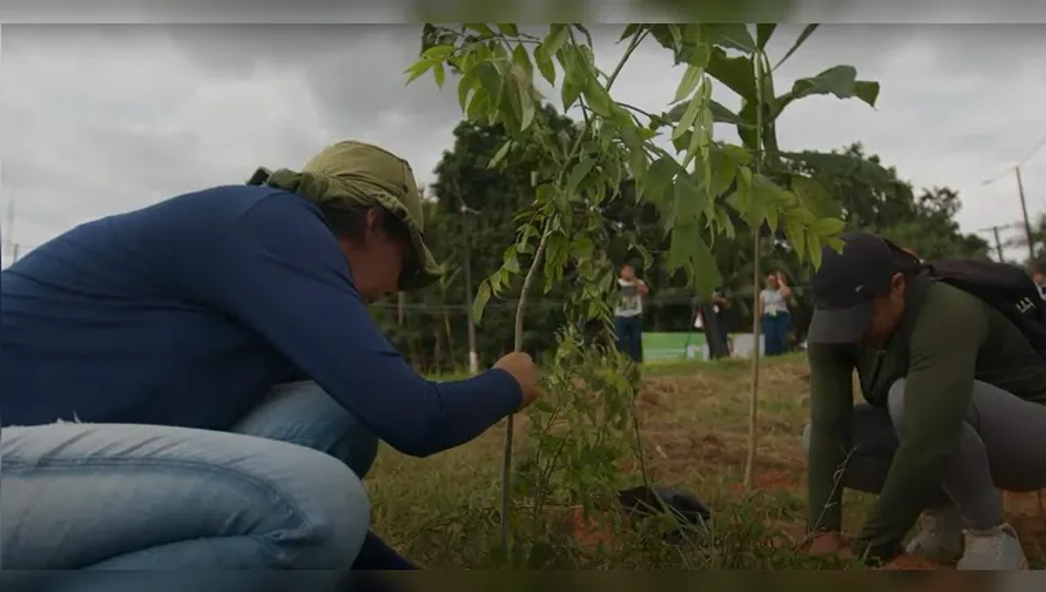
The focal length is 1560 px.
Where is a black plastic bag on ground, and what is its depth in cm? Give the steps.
Pixel: (664, 504)
Opposite edges: (618, 494), (710, 519)
Apparent size = sqrt((710 - 618)^2 + (519 - 494)^2) = 95 px
Physical size ≈ 18.3 cm
Distance from the camera = focal length * physical size / apparent size = 1560 * 18.3 / 95 = 300.5 cm
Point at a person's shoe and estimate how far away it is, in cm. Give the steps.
Pixel: (993, 551)
Opposite edges: (962, 554), (1023, 550)
Apparent size = sqrt((1023 - 962)^2 + (554 - 550)^2) = 61 px
Physical size ≈ 11.3 cm
Distance from the camera = focal length * physical size / apparent size = 1560 * 11.3 / 61 = 289.0 cm
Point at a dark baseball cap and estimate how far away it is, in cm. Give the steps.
Pixel: (849, 287)
Opposite edges: (822, 342), (876, 234)
Apparent size = sqrt((876 - 822)^2 + (342 - 234)^2) = 121 px
Physical size ≈ 22.6 cm
Distance from the camera = focal length * physical size / apparent size = 1560 * 22.6 / 121 = 291.4 cm
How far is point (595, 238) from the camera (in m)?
2.993
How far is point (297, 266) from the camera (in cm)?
255.8
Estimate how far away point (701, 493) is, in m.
3.000
